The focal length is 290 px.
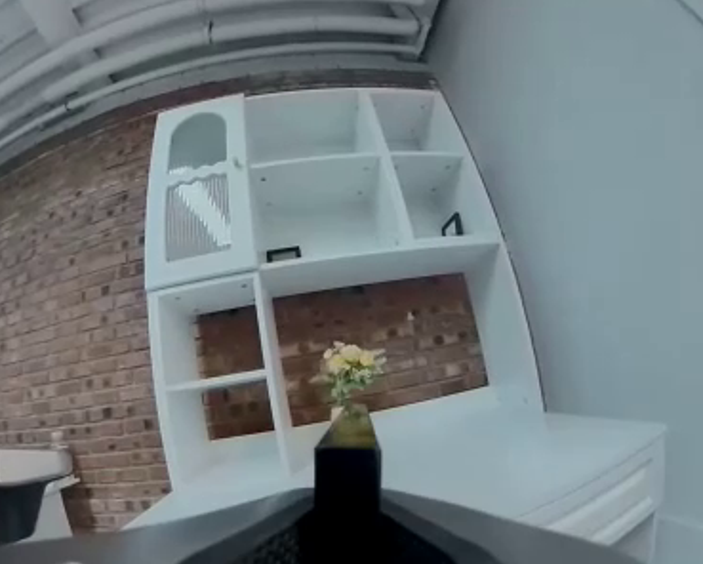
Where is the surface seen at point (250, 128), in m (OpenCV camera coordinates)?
(-0.353, -0.561, 0.977)

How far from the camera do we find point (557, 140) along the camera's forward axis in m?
0.87

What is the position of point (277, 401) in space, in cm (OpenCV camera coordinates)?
(-17.2, 26.9, 60.2)

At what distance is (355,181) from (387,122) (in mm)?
344

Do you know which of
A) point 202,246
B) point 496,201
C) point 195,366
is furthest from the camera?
point 496,201

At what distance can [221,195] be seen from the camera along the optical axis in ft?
2.44

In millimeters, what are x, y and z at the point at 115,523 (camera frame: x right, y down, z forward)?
(-884, 832, 623)

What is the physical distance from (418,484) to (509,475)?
0.516ft

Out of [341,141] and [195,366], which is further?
[341,141]

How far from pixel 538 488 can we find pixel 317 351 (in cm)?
75.7

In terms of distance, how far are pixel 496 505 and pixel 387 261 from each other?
2.103 feet

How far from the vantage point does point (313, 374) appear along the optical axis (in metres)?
0.92

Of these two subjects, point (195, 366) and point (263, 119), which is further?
point (263, 119)

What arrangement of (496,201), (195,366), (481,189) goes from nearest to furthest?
(195,366) < (481,189) < (496,201)

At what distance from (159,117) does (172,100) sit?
66.0 centimetres

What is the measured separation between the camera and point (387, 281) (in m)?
1.06

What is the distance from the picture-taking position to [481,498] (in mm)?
317

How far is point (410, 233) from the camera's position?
0.78 metres

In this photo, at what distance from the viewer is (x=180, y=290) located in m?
0.65

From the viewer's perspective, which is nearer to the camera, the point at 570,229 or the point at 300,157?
the point at 570,229

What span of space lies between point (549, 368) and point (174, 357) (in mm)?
1312

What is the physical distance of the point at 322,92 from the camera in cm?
92.9

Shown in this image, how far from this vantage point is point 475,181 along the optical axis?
88.0 centimetres
